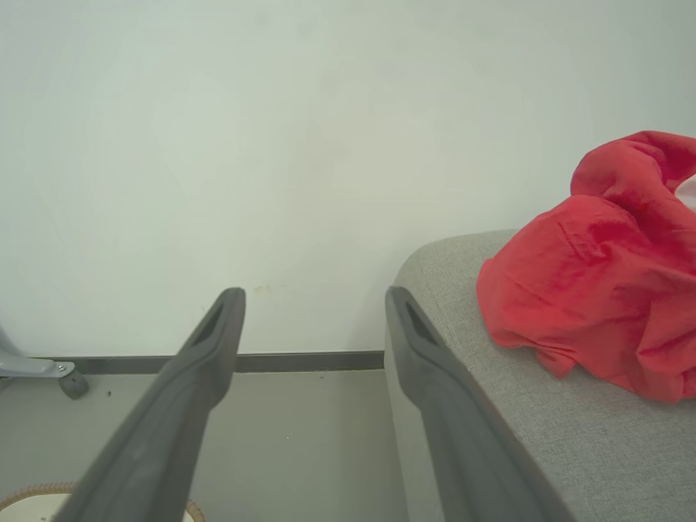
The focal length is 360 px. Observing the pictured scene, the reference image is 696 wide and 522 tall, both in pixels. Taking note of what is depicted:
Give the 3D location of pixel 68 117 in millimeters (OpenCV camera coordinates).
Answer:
(-436, -225, 538)

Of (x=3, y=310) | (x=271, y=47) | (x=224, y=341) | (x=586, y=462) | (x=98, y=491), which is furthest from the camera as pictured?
(x=3, y=310)

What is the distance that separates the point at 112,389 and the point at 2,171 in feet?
1.538

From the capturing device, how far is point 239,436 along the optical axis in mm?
617

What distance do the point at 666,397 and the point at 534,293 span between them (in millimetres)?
100

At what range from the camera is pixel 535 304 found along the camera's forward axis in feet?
0.879

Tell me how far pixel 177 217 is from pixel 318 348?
370 mm

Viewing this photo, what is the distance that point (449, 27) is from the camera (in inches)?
18.99

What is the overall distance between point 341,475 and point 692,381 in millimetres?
487

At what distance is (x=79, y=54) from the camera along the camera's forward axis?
0.499m

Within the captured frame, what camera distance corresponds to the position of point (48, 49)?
1.627 ft

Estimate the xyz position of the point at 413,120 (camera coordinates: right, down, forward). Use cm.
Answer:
(9.5, -20.2, 53.4)

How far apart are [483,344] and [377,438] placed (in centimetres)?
37.6

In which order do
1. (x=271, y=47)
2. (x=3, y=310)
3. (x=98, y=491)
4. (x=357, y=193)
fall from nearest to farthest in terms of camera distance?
(x=98, y=491) < (x=271, y=47) < (x=357, y=193) < (x=3, y=310)

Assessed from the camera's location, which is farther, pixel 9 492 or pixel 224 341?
pixel 9 492

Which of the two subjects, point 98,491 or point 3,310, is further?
point 3,310

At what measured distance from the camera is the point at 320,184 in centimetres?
57.9

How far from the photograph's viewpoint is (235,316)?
10.2 cm

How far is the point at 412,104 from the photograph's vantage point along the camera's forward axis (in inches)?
20.67

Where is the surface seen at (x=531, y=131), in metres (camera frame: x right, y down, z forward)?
(0.266, -0.187, 0.536)

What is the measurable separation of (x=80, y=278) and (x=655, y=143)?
85.6 cm

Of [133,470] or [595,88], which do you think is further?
[595,88]

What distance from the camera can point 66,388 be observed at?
69.0 cm
